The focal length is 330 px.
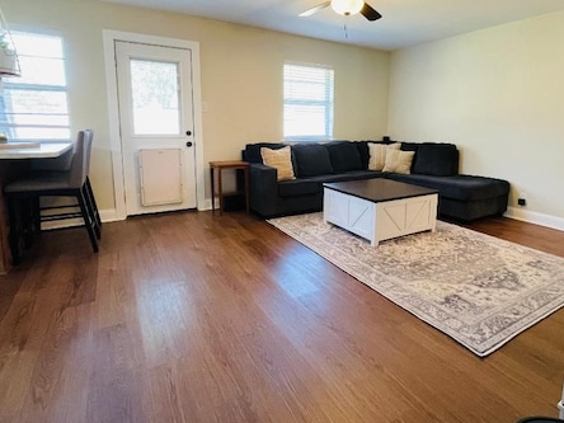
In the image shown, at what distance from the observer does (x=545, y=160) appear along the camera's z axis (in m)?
3.49

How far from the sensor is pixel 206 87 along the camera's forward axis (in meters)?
4.33

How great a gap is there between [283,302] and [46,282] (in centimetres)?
176

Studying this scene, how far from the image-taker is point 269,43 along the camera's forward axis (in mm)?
4530

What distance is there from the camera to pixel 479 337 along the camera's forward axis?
1809 millimetres

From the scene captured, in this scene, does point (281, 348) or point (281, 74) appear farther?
point (281, 74)

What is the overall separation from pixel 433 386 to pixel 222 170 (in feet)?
12.2

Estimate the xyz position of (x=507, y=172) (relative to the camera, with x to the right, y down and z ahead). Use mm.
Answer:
(2931, -507, 3913)

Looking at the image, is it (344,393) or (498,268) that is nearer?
(344,393)

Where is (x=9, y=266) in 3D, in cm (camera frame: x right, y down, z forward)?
(-209, 39, 297)

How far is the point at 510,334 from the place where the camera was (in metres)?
1.82

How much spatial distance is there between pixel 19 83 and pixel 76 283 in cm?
233

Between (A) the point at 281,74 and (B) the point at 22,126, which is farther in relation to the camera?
(A) the point at 281,74

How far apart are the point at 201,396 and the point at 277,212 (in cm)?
269

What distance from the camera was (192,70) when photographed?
4.20 metres

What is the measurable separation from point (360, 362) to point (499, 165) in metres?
3.62

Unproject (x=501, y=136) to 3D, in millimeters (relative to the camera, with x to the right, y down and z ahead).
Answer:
(2864, -973, 3895)

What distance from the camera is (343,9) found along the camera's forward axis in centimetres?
263

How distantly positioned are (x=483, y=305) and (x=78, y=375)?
2.27 meters

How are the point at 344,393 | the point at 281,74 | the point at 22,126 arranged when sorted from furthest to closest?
the point at 281,74 → the point at 22,126 → the point at 344,393

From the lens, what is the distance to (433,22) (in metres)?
3.70

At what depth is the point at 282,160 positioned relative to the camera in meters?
4.35

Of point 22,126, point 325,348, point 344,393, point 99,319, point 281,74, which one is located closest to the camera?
point 344,393
